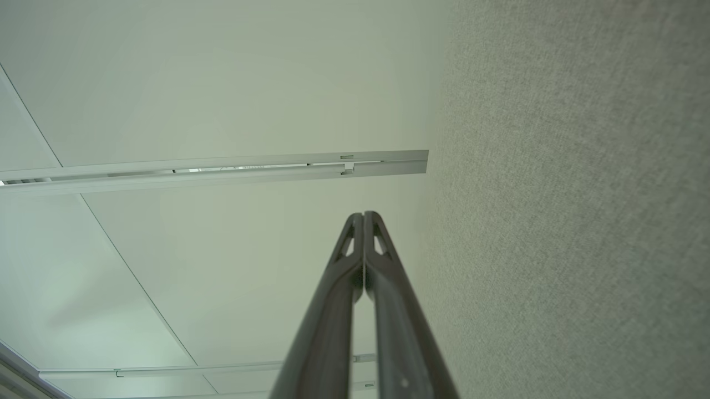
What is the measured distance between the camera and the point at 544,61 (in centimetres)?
16.2

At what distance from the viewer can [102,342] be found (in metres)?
1.07

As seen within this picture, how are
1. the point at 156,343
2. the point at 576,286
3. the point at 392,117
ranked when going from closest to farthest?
the point at 576,286 → the point at 392,117 → the point at 156,343

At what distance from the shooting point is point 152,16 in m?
0.55

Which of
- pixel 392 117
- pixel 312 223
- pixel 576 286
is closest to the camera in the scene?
pixel 576 286

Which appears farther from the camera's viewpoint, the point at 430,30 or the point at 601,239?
the point at 430,30

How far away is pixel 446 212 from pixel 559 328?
0.18 meters

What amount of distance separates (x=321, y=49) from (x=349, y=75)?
79 mm

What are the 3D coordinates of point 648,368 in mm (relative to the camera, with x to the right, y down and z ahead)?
(125, 73, 109)

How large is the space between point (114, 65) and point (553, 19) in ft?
2.67

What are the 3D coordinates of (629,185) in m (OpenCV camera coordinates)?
(0.120, -0.006, 0.116)

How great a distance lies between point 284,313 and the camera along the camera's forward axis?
106.8cm

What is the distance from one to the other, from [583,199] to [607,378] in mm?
89

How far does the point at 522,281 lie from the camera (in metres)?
0.19

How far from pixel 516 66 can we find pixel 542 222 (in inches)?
4.32

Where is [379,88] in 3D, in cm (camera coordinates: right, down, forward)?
(5.7, -26.1, 64.4)

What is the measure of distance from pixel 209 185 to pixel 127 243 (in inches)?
14.14

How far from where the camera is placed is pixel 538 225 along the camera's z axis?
6.74 inches

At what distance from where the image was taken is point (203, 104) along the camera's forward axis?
64.6 cm

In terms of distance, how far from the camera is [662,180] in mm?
103

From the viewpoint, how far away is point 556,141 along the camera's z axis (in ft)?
0.51

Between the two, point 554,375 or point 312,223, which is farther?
point 312,223

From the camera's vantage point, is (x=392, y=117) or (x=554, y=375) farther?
(x=392, y=117)
